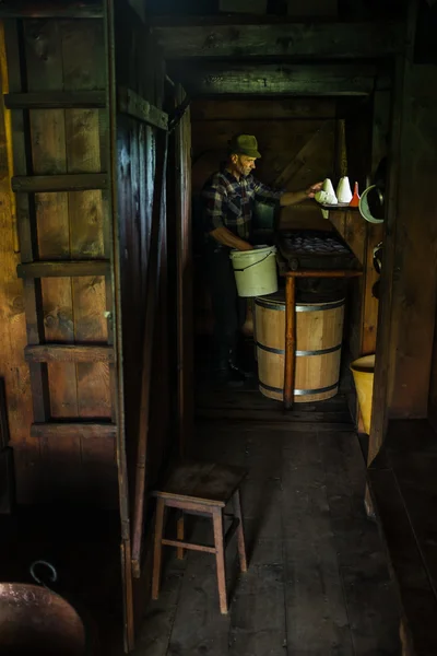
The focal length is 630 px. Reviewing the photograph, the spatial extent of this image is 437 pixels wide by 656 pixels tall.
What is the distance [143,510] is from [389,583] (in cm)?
149

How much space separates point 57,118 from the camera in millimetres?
3566

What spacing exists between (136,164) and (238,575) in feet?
7.78

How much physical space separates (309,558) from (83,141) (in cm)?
280

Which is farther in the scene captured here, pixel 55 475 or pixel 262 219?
pixel 262 219

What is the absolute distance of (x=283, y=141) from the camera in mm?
7293

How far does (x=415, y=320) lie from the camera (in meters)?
3.56

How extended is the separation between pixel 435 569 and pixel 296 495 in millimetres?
2210

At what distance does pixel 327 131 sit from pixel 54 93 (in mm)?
4406

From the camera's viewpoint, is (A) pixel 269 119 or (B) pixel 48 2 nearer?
(B) pixel 48 2

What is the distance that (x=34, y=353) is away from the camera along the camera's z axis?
12.5 ft

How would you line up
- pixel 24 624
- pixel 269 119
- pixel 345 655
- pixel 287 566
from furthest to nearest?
pixel 269 119, pixel 287 566, pixel 345 655, pixel 24 624

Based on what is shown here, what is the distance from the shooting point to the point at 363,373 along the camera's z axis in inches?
178

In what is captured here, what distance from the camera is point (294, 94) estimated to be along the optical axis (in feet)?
18.4

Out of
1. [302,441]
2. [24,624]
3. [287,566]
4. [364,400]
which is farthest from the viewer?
[302,441]

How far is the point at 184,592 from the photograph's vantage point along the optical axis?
3.50 m

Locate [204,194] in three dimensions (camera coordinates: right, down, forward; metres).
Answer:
(-0.13, -1.32, 6.16)

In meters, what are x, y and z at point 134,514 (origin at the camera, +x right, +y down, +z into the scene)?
(-0.41, 0.92, 3.10)

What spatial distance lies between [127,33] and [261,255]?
319 centimetres

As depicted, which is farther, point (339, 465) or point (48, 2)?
point (339, 465)

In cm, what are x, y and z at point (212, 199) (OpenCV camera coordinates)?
(-6, -126, 612)

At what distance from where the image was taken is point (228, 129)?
7.27 m

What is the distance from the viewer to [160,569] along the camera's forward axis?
347 centimetres
